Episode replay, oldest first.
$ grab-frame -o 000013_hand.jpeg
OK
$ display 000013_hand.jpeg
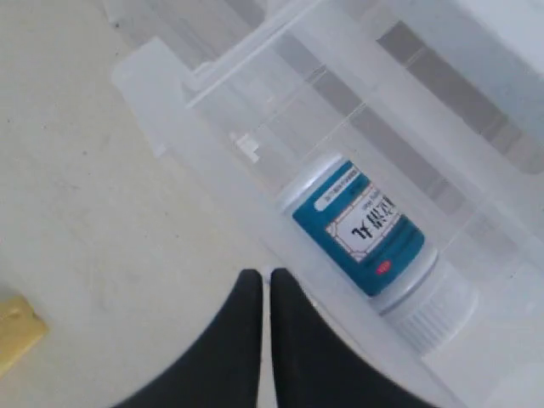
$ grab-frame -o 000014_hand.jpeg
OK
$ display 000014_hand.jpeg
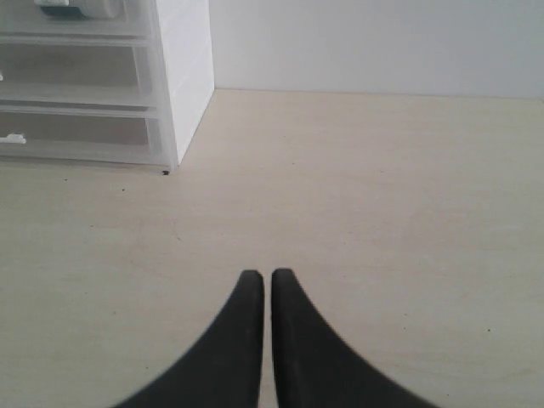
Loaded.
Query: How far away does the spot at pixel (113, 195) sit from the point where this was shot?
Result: 441mm
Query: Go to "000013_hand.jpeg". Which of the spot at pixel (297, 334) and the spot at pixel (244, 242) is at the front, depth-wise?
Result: the spot at pixel (297, 334)
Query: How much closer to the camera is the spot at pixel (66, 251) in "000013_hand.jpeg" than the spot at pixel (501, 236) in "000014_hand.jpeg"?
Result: 80mm
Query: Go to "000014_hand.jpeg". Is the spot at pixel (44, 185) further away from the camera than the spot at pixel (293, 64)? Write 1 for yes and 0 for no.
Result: 0
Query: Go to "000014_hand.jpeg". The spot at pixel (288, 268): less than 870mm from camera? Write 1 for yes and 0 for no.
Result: 1
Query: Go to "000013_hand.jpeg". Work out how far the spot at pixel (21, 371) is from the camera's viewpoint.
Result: 284mm
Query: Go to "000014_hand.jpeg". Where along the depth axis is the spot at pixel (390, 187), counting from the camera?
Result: 458mm
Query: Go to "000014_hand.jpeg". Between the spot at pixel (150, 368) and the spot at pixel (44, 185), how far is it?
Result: 265mm
